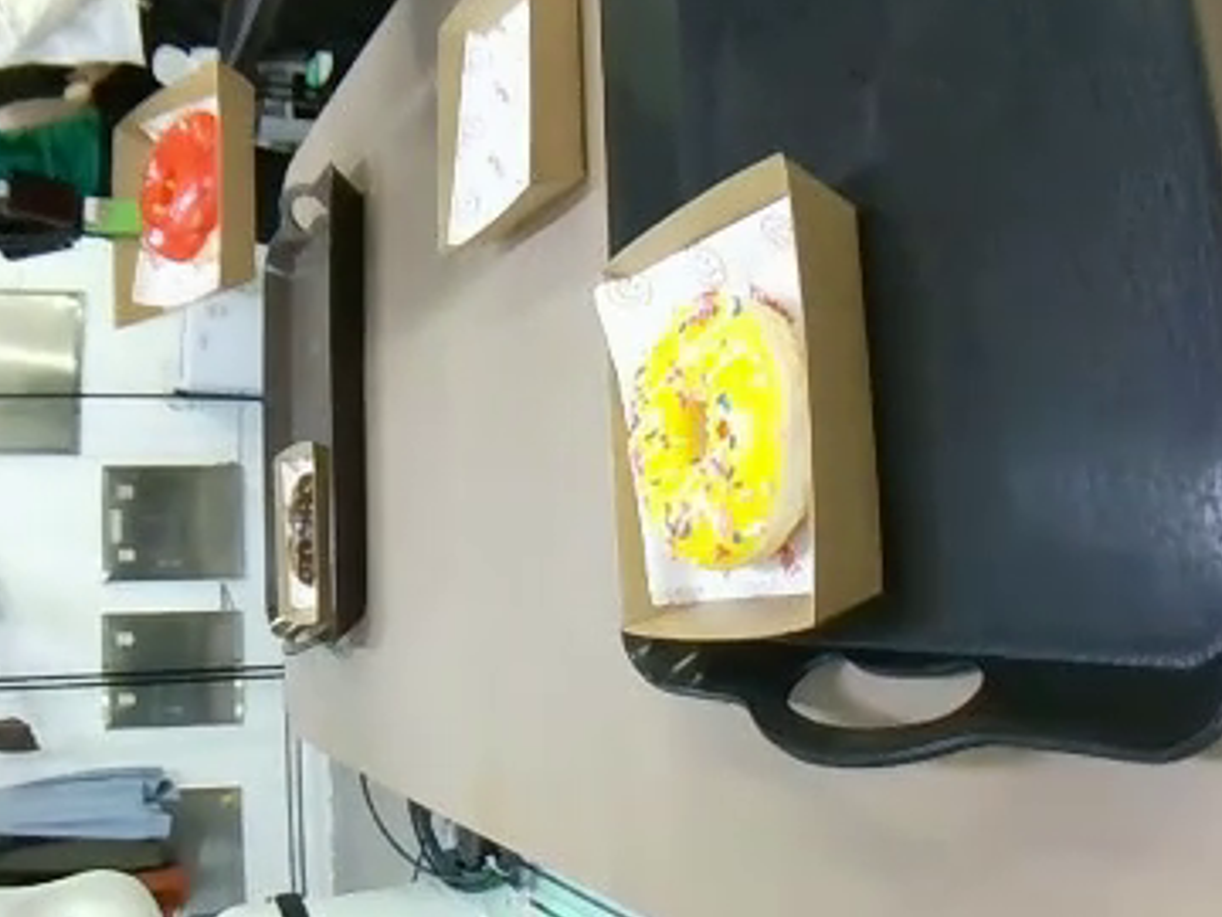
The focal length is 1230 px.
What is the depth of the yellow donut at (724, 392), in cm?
41.6
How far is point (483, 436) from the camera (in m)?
0.709
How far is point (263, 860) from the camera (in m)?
4.465
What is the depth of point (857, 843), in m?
0.397
